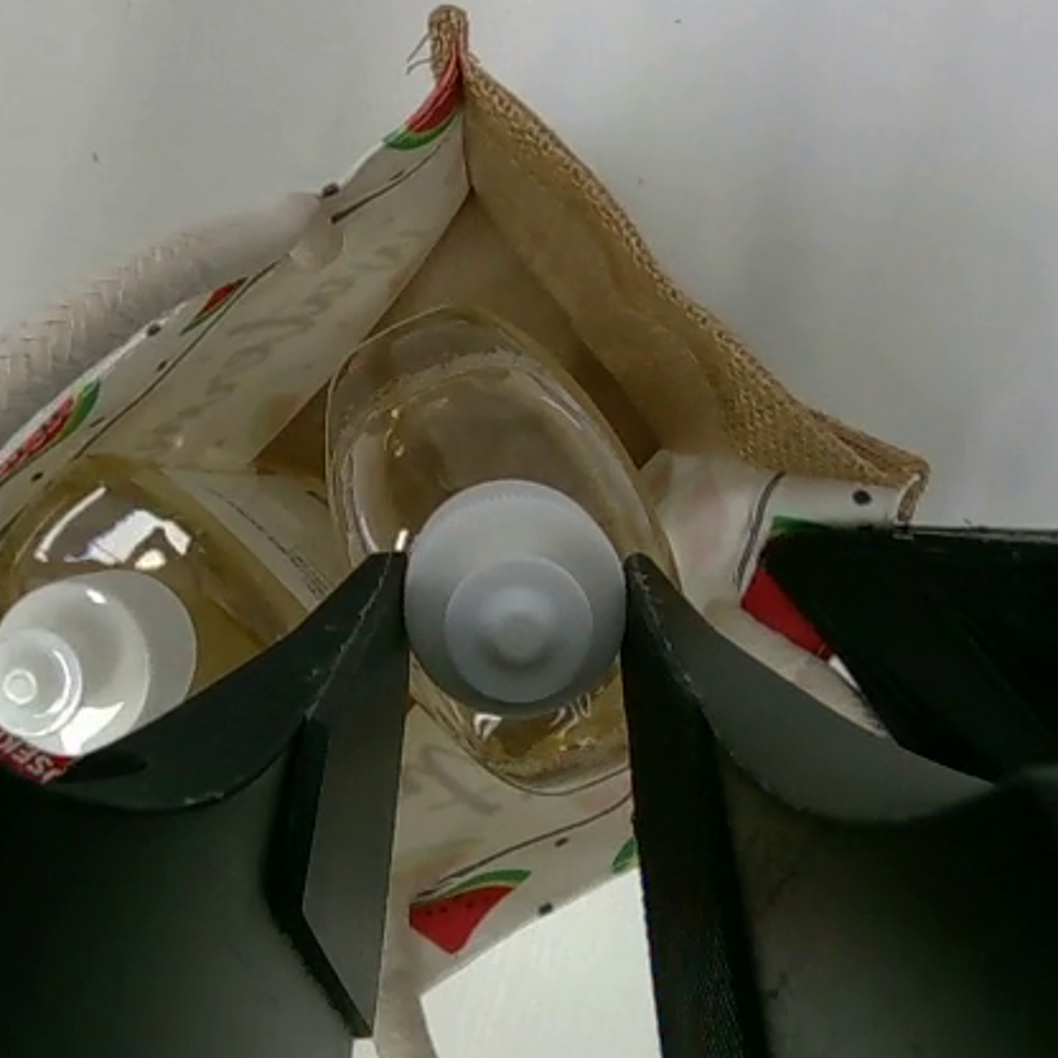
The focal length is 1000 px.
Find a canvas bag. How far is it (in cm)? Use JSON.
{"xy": [194, 359], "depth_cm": 21.8}
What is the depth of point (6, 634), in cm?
16.7
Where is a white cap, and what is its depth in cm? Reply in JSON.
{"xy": [517, 583], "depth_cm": 12.9}
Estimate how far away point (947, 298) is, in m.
0.329
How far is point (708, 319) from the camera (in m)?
0.194
